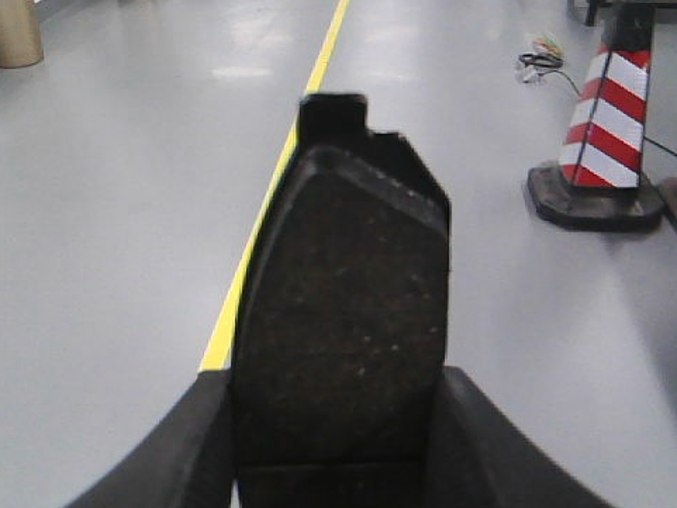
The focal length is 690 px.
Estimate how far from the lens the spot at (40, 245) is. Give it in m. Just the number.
2.02
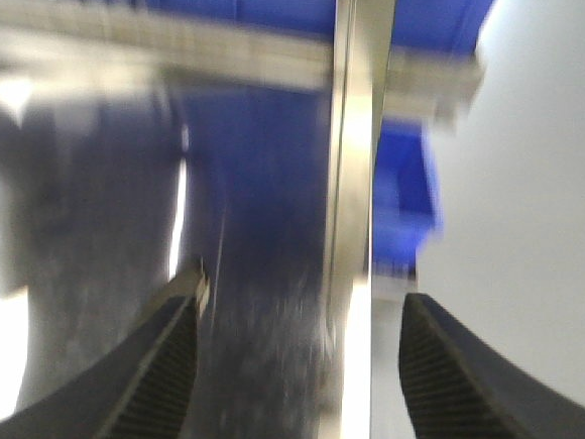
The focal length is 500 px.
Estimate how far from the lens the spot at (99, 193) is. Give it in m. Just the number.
0.48
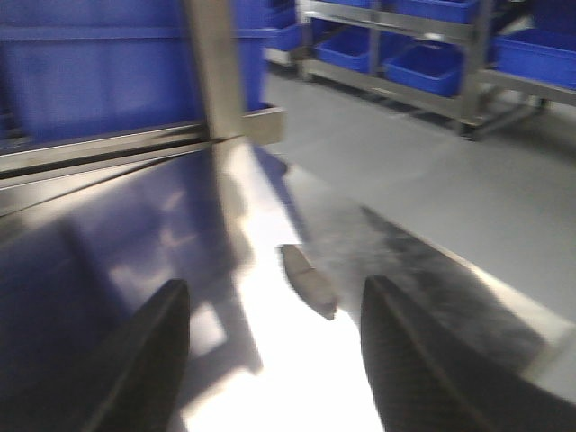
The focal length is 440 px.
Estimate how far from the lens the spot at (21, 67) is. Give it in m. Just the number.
0.63
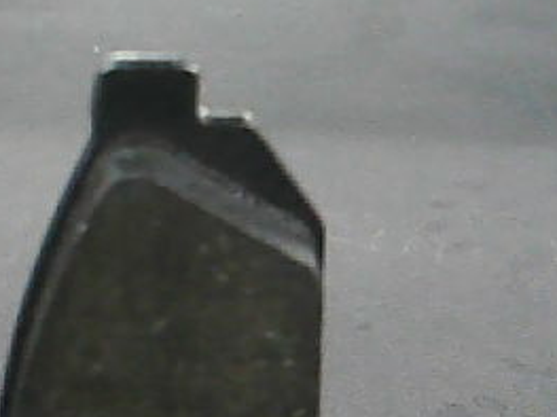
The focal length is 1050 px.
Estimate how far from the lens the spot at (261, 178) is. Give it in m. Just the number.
0.12
